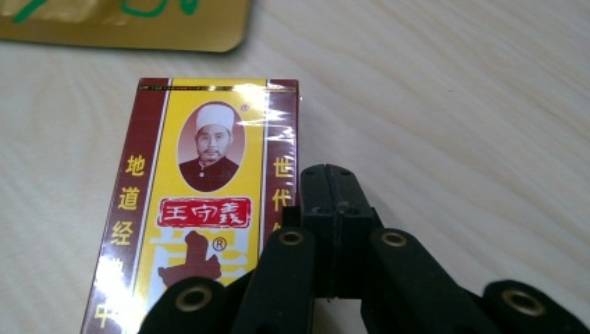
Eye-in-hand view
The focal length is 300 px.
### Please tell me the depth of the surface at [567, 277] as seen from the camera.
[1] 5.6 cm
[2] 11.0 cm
2

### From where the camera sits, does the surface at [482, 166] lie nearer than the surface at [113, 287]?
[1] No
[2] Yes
1

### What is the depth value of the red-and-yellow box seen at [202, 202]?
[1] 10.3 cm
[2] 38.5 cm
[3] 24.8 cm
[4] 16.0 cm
1

